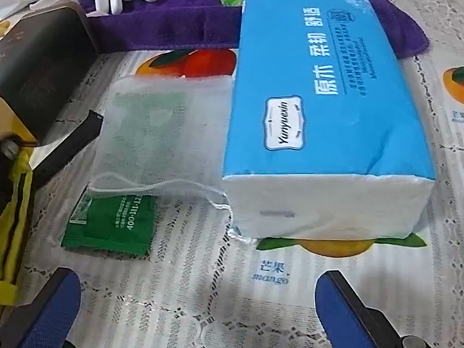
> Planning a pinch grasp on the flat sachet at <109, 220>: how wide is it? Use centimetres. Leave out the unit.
3.2
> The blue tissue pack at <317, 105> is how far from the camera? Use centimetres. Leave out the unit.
13.1
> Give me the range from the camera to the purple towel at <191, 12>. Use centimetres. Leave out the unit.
24.3
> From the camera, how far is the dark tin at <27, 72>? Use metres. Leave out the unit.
0.217
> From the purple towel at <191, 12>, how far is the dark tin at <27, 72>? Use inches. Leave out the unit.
5.3
